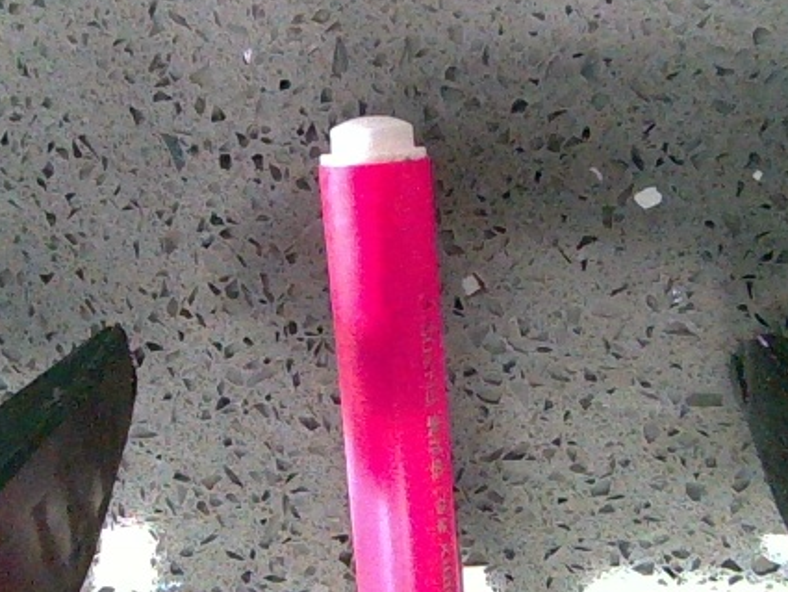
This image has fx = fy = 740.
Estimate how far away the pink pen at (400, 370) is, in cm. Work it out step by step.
Real span ~ 1.5 cm
Edge pixels: (339, 375), (443, 367)
Apparent span = sqrt((443 - 339)**2 + (375 - 367)**2) = 104 px
Distance = focal length * real span / apparent span = 740 * 1.5 / 104 = 10.7 cm
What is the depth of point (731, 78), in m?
0.104
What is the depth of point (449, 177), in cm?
11.2
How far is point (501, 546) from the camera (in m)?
0.115
